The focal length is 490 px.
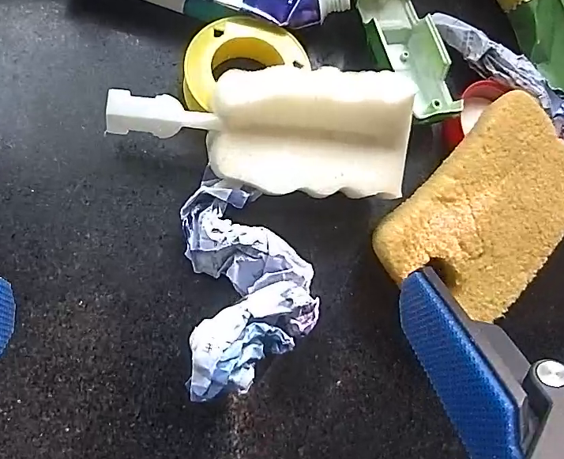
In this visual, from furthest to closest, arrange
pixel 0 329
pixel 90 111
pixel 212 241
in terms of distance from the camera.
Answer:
pixel 90 111 > pixel 212 241 > pixel 0 329

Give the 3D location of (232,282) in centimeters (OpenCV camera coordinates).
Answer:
(-1.8, 2.1, 18.5)

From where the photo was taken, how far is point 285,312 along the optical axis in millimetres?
169

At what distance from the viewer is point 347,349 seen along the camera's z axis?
0.671 ft

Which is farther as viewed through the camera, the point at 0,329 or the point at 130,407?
the point at 130,407

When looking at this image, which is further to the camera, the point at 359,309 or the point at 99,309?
the point at 359,309

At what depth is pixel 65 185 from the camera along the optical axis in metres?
0.19

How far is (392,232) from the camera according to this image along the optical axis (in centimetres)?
19.1

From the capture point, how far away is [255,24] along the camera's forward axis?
0.675ft

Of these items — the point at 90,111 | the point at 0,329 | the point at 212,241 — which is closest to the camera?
the point at 0,329

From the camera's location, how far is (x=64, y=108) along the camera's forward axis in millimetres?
198

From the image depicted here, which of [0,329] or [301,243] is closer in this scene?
[0,329]

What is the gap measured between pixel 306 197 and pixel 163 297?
0.07 m

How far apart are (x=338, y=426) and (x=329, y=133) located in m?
0.12

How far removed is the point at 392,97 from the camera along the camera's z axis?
181 mm

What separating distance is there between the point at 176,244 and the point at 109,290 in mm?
34

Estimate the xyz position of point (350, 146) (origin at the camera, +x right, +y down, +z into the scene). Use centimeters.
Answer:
(2.7, -3.2, 18.6)

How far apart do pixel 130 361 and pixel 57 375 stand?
31 mm

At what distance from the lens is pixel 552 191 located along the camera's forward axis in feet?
0.64

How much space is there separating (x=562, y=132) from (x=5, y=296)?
0.25 meters

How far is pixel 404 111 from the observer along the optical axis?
184mm

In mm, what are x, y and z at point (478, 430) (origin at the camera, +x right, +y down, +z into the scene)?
(39, 40, 84)

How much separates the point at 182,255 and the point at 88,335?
51 millimetres
